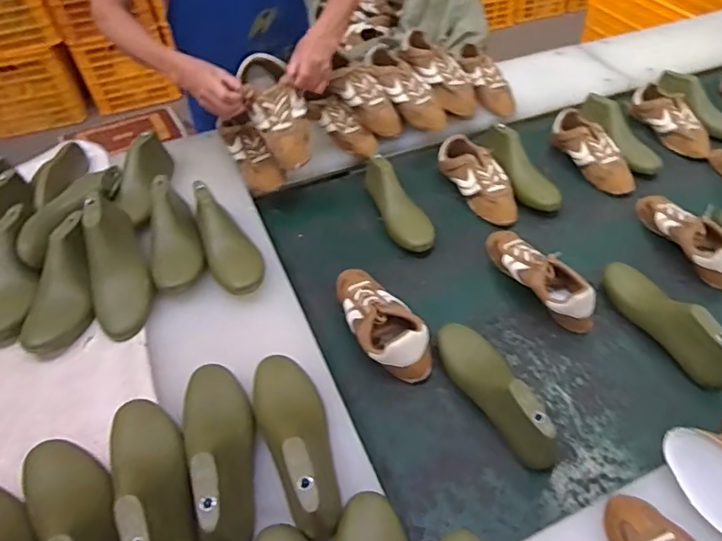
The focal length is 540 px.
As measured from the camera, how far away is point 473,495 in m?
0.71

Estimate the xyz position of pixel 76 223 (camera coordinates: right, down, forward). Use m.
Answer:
(-0.454, -0.074, 0.947)

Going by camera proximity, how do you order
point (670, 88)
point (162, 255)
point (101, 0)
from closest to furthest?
point (162, 255) < point (101, 0) < point (670, 88)

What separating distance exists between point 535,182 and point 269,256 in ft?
1.79

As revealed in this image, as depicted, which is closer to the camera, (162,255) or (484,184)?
(162,255)

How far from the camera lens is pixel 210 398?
0.73m

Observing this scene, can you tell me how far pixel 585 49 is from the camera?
1.47 meters

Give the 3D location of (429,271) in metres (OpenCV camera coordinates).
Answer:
(0.131, 0.003, 0.995)

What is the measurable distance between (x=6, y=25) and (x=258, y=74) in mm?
1858

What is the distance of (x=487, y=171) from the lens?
109.8cm

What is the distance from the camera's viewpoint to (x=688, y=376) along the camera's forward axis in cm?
78.5

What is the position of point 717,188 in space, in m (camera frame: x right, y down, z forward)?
(0.806, -0.185, 1.149)

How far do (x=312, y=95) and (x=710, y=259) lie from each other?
857 mm

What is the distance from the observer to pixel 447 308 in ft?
3.05

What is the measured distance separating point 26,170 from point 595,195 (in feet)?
3.78

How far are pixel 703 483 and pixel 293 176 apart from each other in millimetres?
915

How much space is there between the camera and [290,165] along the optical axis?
1.04 m

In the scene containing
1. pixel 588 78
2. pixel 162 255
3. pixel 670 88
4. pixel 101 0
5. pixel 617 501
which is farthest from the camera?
pixel 588 78

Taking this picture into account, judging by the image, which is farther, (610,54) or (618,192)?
(610,54)

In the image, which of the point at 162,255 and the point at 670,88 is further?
the point at 670,88

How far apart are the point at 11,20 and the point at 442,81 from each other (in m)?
2.02

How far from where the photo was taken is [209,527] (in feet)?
1.95

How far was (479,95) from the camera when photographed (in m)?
1.28
